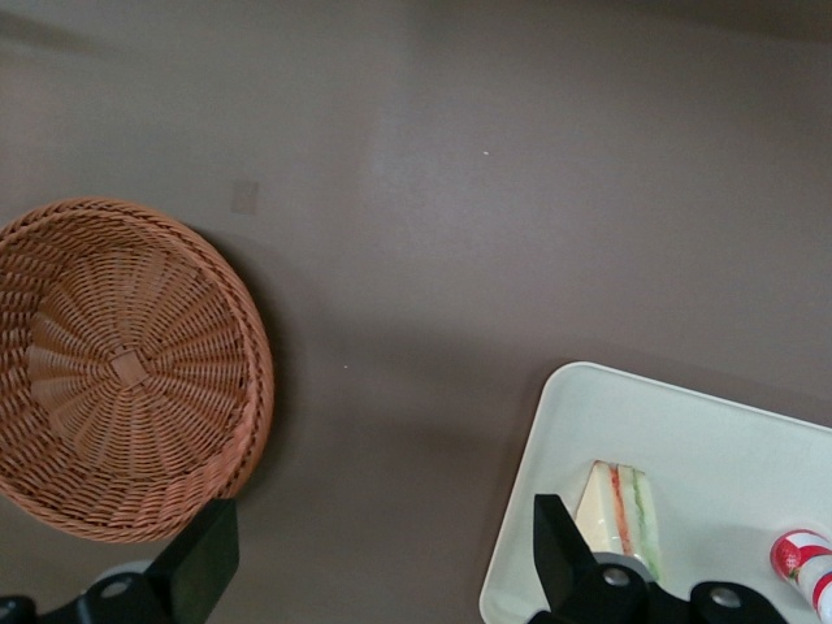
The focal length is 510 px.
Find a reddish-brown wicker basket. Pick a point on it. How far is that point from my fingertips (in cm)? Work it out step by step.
Where the fingertips would meet: at (382, 481), depth ≈ 16.3 cm
Reddish-brown wicker basket: at (137, 382), depth ≈ 46.0 cm
Forward = object depth - fingertip depth = 46.0 - 16.3 = 29.7 cm
Right of the fingertips ≈ -24.7 cm
Down from the fingertips ≈ 0.6 cm
Total distance = sqrt(forward^2 + right^2 + down^2) = sqrt(29.7^2 + (-24.7)^2 + 0.6^2) = 38.6 cm
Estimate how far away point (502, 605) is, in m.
0.464
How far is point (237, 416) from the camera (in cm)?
45.6
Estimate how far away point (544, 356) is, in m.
0.441
